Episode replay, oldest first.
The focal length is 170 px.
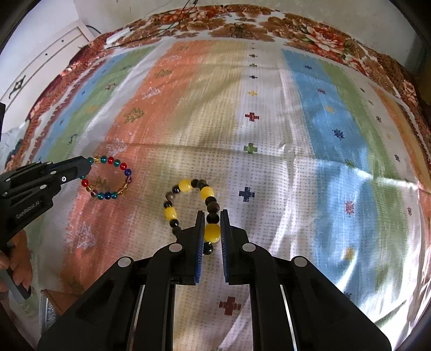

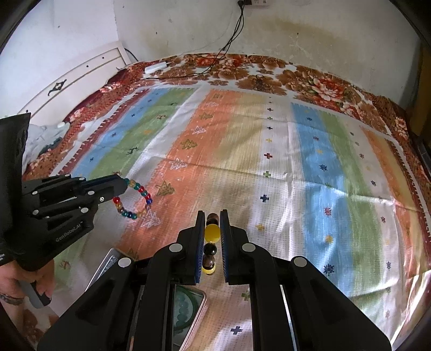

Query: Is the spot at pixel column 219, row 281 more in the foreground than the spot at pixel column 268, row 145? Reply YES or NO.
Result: YES
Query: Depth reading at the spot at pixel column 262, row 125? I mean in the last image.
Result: 444 mm
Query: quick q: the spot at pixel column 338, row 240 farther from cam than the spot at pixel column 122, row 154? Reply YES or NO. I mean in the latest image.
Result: NO
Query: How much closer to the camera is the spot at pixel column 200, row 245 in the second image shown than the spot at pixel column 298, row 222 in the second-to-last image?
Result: 70 mm
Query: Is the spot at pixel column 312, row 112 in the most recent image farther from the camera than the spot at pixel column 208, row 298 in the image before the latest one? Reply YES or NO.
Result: YES
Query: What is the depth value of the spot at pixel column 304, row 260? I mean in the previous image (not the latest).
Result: 63 mm
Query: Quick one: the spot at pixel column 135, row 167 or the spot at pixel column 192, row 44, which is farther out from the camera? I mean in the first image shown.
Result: The spot at pixel column 192, row 44
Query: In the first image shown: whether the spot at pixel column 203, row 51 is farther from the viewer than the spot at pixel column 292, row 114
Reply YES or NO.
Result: YES
